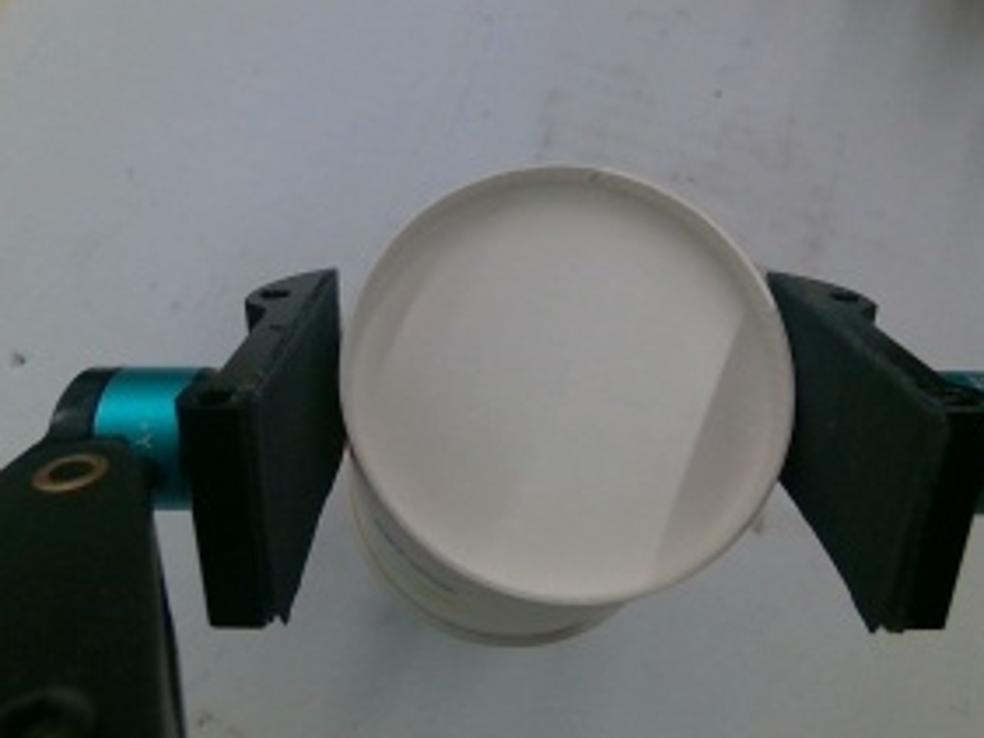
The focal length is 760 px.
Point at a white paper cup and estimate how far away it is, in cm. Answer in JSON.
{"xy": [569, 362], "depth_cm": 8.9}
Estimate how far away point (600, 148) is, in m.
0.317
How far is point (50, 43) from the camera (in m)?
0.323
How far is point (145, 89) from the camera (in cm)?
31.8
